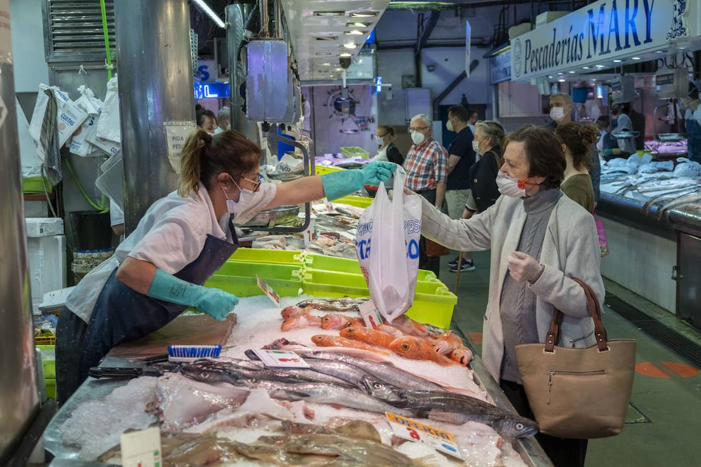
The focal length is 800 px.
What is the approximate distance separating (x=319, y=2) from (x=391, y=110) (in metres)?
17.7

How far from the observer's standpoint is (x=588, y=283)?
10.9 ft

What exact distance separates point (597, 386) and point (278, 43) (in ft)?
8.62

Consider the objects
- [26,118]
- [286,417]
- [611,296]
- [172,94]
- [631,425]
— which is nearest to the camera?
[286,417]

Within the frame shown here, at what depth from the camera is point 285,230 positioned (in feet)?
17.5

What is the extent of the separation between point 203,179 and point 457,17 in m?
18.9

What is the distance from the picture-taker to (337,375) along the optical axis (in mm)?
2779

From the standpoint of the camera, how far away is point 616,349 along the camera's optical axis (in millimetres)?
3167

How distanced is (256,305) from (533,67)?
10.4m

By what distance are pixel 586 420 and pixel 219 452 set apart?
5.51ft

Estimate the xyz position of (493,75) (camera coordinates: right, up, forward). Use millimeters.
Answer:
(3709, 4106, 20706)

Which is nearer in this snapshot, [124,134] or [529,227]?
[529,227]

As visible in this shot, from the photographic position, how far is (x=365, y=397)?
2.61m

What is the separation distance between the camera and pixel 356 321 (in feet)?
11.8

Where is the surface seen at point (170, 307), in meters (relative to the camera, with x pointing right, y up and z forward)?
(-0.75, -0.31, 3.32)

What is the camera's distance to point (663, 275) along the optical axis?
8302 mm

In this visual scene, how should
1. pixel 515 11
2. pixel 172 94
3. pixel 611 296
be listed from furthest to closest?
pixel 515 11 > pixel 611 296 > pixel 172 94

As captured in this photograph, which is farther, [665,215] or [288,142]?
[665,215]

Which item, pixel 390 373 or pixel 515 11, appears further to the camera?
pixel 515 11

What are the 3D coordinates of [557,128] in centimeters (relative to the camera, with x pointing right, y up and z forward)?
(151, 77, 584)

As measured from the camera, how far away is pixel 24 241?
1.87 m

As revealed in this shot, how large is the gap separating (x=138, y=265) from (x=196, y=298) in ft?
0.89

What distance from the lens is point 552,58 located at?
39.4ft
